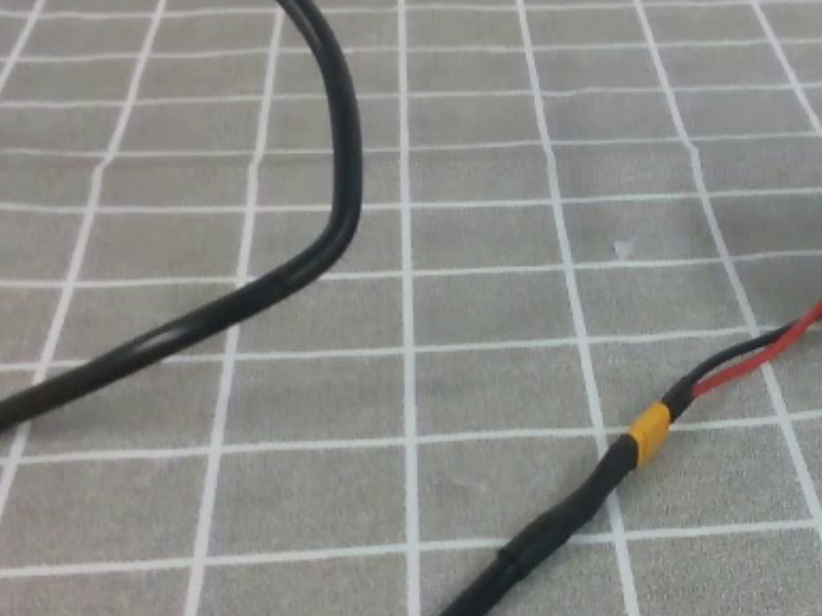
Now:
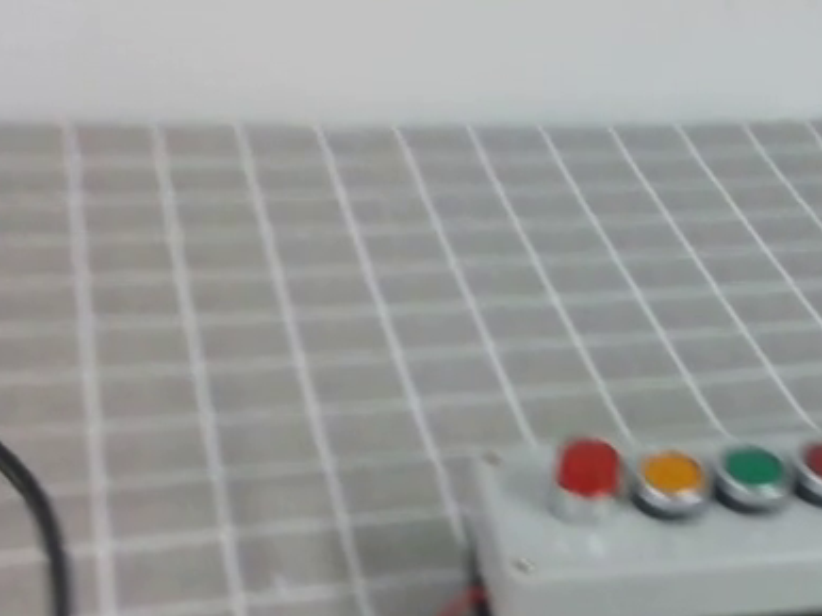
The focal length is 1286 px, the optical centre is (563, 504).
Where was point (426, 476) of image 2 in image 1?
[813, 155]
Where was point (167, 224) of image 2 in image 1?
out of view
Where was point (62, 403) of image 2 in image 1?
[370, 75]
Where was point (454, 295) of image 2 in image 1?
out of view
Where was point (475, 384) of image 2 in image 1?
out of view
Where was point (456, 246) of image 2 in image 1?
out of view
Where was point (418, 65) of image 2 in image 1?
out of view
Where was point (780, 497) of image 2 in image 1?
out of view
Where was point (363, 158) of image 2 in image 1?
out of view
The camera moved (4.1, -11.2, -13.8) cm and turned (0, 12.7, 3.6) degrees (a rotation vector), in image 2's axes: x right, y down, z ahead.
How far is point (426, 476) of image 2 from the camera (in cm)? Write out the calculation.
Same point in image 1: (813, 155)
Lens distortion: small
Without the rotation = (813, 155) rotated by (0, -12.7, -3.6) degrees = (503, 155)
Shift in y = 155 - 476 = -321 px
Pixels from centre = 155 - 504 = -349 px
Depth = (focal length * move down - pixels from centre * move ahead) / shift = (1286 * (-11.2) - (-349) * (-13.8)) / (-321) = (-14403.2 - 4816.2) / (-321) = -19219.4 / (-321) = 59.9 cm
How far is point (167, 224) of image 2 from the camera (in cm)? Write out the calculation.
Same point in image 1: out of view, so can't triangulate
Depth by eye ≈ 74.2 cm
